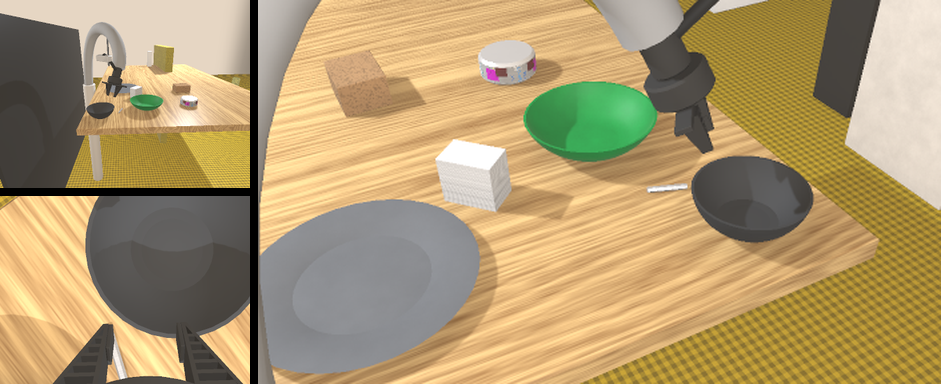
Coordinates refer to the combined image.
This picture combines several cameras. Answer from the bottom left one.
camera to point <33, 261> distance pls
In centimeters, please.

~25.1 centimetres

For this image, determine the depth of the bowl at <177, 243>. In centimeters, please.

~24.0 centimetres

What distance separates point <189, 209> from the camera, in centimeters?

~23.6 centimetres

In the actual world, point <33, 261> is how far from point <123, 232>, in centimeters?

~7.7 centimetres

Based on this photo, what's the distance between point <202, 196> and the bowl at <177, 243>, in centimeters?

~4.0 centimetres

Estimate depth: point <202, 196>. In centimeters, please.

~22.6 centimetres

